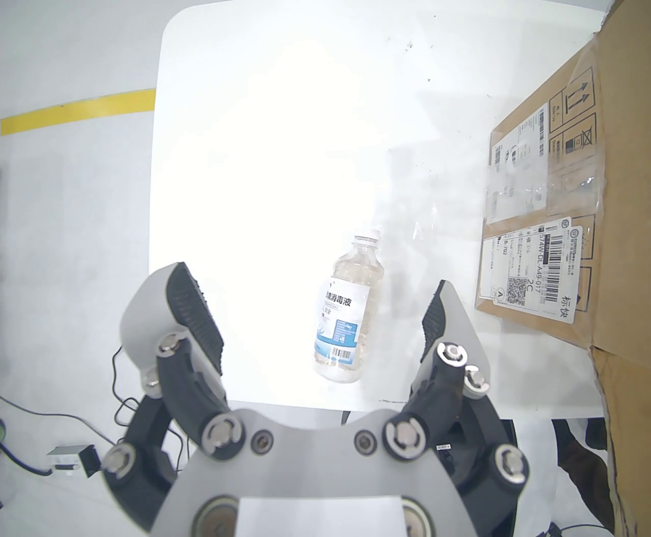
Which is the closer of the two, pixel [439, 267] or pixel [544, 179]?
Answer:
Pixel [544, 179] is nearer the lens.
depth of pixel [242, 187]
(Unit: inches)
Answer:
Roughly 13.7 in.
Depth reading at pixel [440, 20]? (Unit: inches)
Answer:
12.3 in.
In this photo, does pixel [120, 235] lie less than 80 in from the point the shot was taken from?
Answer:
yes
